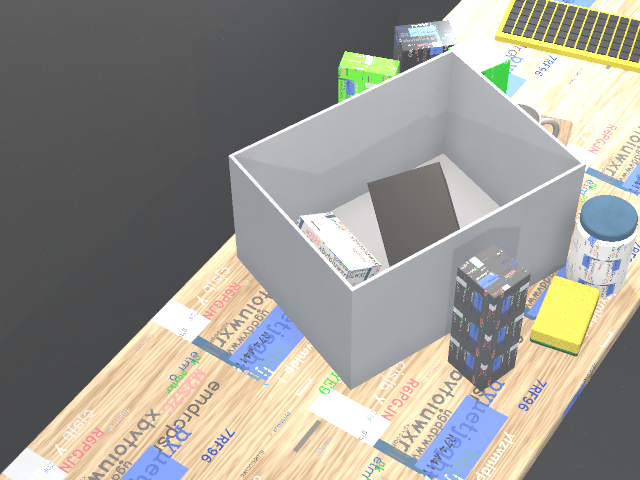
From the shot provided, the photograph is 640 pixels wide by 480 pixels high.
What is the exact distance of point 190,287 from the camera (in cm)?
197.8

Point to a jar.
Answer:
(603,244)

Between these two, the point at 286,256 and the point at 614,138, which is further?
the point at 614,138

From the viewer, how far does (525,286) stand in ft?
5.680

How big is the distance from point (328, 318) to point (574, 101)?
2.299ft

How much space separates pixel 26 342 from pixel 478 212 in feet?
2.526

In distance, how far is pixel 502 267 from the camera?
172.5 cm

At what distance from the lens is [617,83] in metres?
2.271

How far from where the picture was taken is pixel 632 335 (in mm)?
3004

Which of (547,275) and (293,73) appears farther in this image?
(293,73)

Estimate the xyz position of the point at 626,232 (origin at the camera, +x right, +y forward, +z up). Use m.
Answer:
(0.432, 1.857, 0.011)

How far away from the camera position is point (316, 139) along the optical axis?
193.5 centimetres

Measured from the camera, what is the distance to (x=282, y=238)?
181.4 centimetres

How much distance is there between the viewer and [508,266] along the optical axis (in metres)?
1.726

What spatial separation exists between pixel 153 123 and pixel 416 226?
0.554 metres

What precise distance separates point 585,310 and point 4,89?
0.885m

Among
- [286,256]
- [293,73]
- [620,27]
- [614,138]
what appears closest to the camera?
[286,256]

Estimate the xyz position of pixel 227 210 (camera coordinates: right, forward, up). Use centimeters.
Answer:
(-18.1, 257.6, 5.8)

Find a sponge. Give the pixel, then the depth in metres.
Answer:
(565, 315), 1.897 metres
